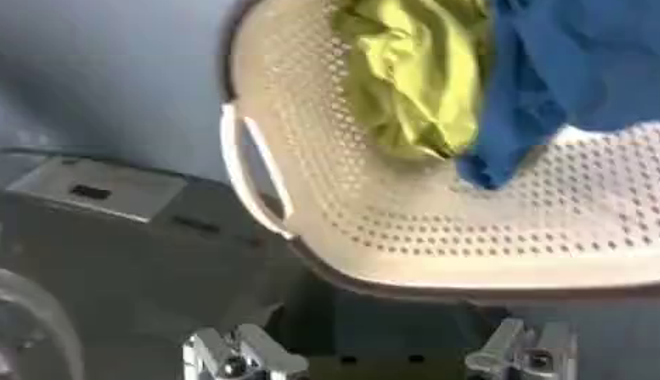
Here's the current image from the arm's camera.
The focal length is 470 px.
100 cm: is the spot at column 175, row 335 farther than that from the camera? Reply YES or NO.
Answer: NO.
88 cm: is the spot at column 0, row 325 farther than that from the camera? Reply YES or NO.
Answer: NO.
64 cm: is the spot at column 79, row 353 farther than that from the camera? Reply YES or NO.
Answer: NO.
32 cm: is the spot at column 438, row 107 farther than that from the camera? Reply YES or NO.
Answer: YES.
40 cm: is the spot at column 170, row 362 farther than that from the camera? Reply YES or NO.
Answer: YES.
